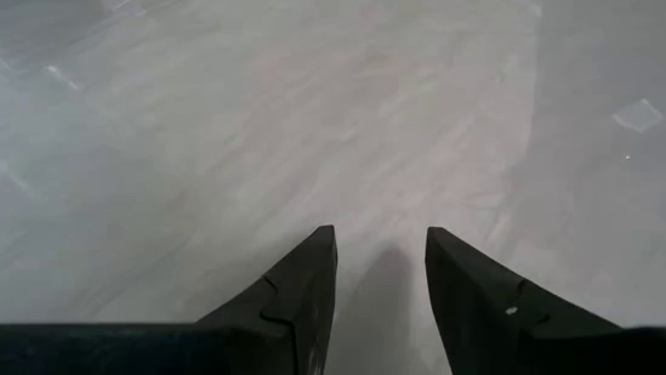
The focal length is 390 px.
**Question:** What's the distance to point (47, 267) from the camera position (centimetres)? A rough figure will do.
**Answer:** I'd say 11 cm.

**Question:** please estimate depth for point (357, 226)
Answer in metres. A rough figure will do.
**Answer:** 0.14 m.

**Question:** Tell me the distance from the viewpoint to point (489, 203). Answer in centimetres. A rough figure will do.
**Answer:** 15 cm, roughly.

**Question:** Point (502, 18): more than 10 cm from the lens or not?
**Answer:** Yes.

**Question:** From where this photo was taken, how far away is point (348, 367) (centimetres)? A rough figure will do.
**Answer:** Estimated at 11 cm.

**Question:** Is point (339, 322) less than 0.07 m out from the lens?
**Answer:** No.

